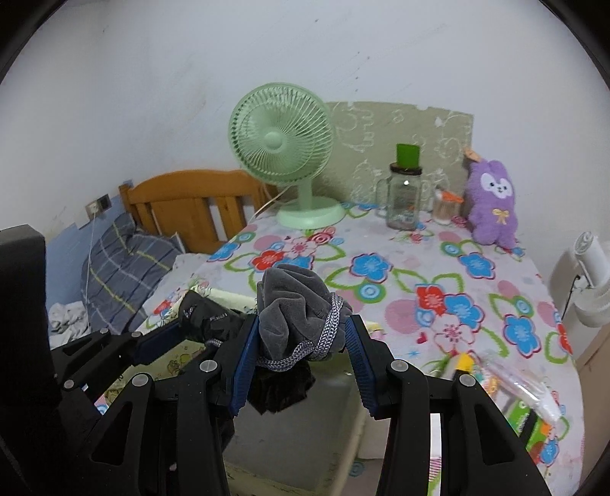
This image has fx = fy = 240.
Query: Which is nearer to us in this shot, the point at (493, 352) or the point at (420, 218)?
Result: the point at (493, 352)
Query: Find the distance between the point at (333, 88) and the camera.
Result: ~47.7 cm
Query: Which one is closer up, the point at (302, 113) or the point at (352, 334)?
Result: the point at (352, 334)
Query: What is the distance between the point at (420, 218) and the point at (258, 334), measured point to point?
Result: ~54.6 cm
